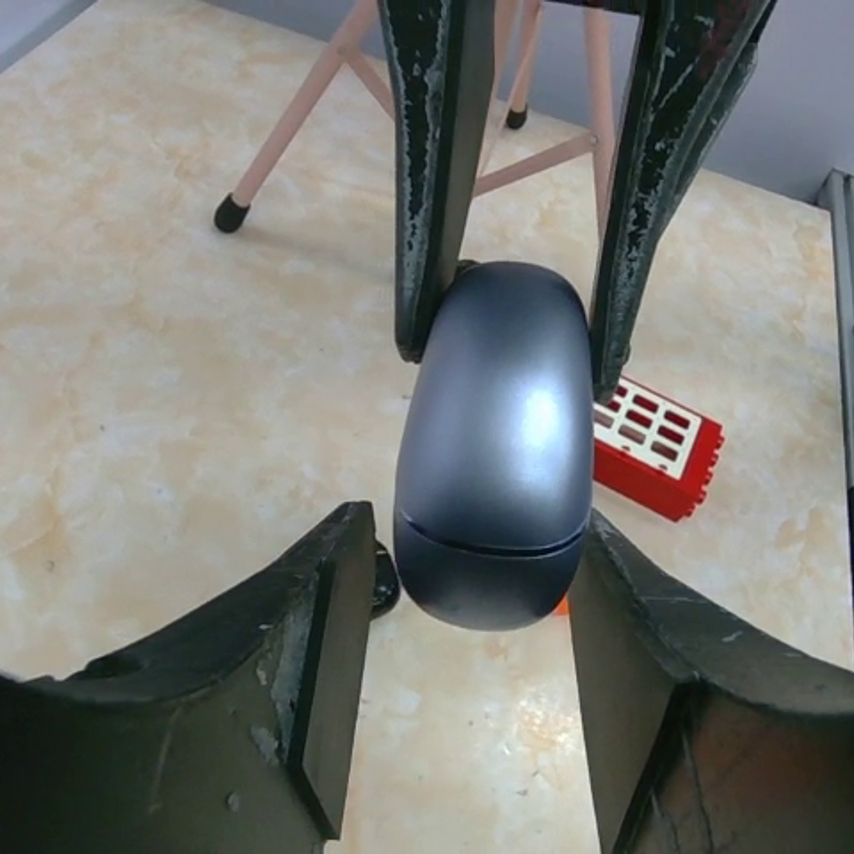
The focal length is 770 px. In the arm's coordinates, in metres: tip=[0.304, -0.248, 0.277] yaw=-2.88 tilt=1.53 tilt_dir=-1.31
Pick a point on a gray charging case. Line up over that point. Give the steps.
Gray charging case: pixel (493, 436)
Going straight down, the gripper lands at: (464, 526)
Gap right in the picture ≈ -0.003 m
Gap up in the picture ≈ -0.012 m (measured parallel to the ground, though from here the point appears above the landing spot)
Picture right, in the arm's axes = (cos(yaw), sin(yaw)) = (cos(-2.88), sin(-2.88)) = (-0.966, -0.259)
Picture up, in the arm's axes = (-sin(yaw), cos(yaw)) = (0.259, -0.966)
Move = gap right × picture right + gap up × picture up = -0.003 × (-0.966, -0.259) + (-0.012) × (0.259, -0.966) = (0.000, 0.012) m
New position = tip + move = (0.304, -0.248) + (0.000, 0.012) = (0.304, -0.236) m
Distance to move = √(0.000² + 0.012²) = 0.012 m
Already lined up (within 0.02 m)? 0.012 < 0.02, so yes
